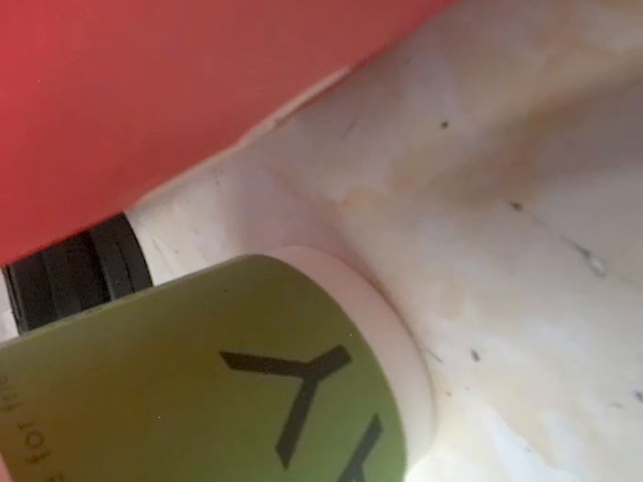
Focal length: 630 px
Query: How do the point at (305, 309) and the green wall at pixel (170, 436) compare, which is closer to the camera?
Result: The green wall at pixel (170, 436).
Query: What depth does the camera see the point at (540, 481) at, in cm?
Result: It's 15cm away.
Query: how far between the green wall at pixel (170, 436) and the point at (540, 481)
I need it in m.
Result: Looks like 0.08m.
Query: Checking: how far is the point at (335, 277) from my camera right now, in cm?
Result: Depth: 16cm.
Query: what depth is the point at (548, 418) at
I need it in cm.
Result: The depth is 14cm.
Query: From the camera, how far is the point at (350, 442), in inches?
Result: Maybe 6in.
